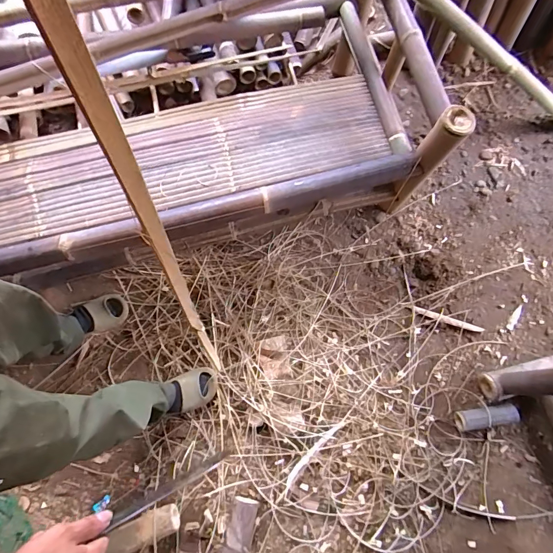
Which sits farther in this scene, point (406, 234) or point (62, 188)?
point (406, 234)

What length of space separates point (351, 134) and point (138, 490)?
122.1 centimetres

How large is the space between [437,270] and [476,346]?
281 mm

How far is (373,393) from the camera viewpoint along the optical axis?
1.156 meters

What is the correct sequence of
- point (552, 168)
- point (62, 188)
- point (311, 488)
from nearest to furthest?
point (62, 188) < point (311, 488) < point (552, 168)

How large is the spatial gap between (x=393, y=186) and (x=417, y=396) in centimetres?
67.0

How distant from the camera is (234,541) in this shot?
100.0cm

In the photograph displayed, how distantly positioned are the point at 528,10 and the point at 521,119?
1.374ft

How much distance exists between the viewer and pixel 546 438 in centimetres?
112.3

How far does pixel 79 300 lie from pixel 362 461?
1041 millimetres

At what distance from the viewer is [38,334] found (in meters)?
0.849

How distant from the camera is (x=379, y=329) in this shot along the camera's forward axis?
3.987 feet

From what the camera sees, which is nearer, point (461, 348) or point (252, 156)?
point (252, 156)

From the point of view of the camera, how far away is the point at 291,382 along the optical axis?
1.130 metres

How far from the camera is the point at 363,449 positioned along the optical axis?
1.117m

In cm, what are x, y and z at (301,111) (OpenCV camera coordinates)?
(7.3, -48.5, 106.6)

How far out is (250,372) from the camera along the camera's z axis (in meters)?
1.136

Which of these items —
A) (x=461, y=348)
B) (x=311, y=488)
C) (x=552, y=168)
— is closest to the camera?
(x=311, y=488)

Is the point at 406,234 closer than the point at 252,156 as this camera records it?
No

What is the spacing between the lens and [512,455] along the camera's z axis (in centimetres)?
112.1

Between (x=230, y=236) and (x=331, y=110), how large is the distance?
0.485 metres

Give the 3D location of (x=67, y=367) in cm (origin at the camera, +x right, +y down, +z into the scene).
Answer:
(-67.3, 29.4, 116.8)

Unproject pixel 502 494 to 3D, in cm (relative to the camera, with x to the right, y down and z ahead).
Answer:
(67.8, 65.3, 108.8)
